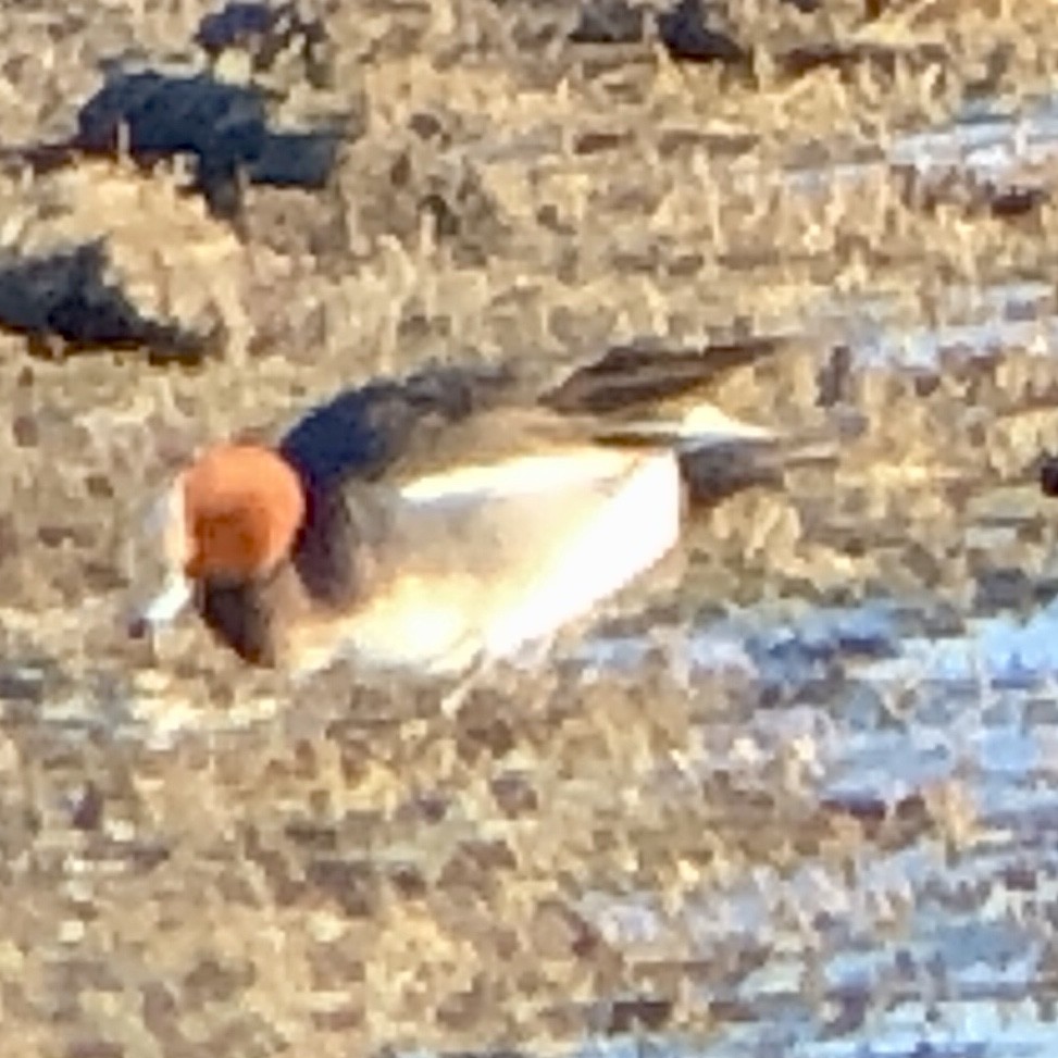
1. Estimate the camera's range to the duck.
3.39 metres
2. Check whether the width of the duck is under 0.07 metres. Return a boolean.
False
